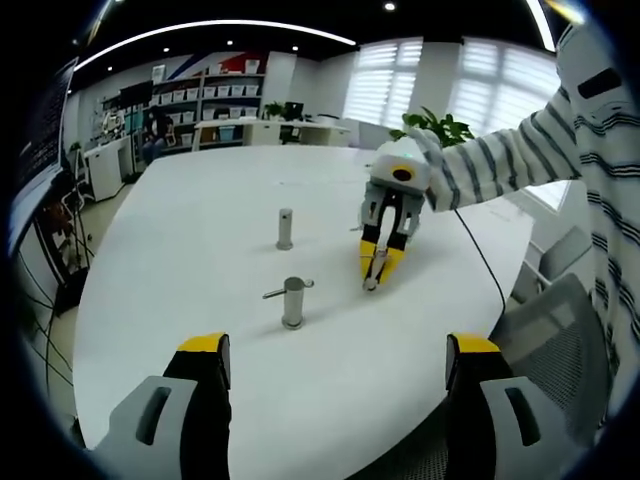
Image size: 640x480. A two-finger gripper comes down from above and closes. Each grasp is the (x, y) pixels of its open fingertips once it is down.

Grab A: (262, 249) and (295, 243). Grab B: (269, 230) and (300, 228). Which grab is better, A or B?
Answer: B

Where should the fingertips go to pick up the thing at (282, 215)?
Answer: [[271, 228], [297, 229]]

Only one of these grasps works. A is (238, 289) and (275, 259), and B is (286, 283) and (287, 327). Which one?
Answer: B

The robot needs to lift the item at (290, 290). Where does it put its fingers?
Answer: [[245, 310], [320, 300]]

